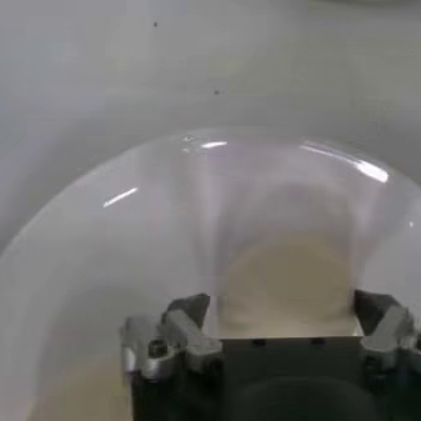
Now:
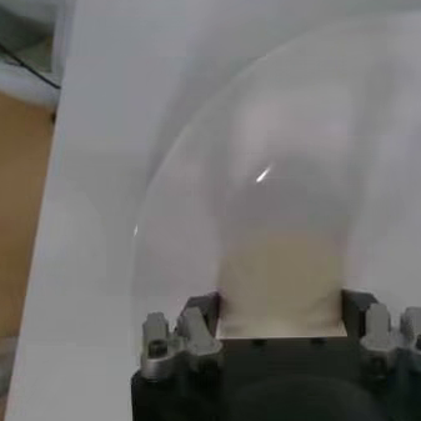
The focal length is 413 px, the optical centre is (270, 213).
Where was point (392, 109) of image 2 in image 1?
[202, 216]
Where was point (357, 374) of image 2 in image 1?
on the gripper
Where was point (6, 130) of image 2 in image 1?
out of view
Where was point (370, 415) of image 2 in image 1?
on the gripper
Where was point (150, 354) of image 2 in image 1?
on the gripper
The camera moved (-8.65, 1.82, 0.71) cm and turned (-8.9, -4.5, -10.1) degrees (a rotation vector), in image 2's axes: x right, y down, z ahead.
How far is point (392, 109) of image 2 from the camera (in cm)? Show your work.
In image 1: (202, 216)
Lens distortion: small
Without the rotation = (202, 216) rotated by (8.9, 4.5, 10.1) degrees = (240, 143)
Parallax in x = 240 - 392 = -152 px
Pixels from centre = 240 - 270 = -30 px
Depth = (focal length * move right - pixels from centre * move ahead) / parallax = (413 * (-8.65) - (-30) * 0.71) / (-152) = (-3572.45 - (-21.3)) / (-152) = -3551.15 / (-152) = 23.4 cm
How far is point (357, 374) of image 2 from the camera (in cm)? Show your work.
In image 1: it moves with the camera, so can't triangulate
Depth ≈ 14.9 cm
